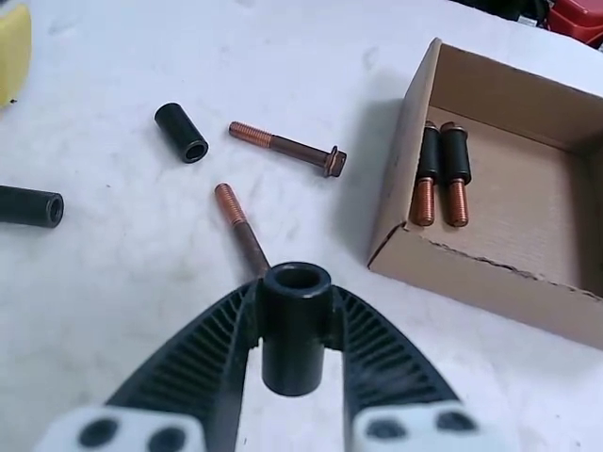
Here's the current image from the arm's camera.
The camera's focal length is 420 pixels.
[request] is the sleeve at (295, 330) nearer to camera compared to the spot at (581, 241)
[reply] Yes.
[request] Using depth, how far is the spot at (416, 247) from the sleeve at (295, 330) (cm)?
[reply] 9.8 centimeters or so.
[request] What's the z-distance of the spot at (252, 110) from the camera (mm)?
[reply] Close to 282 millimeters.
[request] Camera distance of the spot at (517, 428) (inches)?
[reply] About 8.3 inches from the camera.
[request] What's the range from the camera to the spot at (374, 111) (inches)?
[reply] It's about 12.0 inches away.
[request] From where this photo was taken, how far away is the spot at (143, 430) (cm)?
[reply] Around 7.2 centimeters.
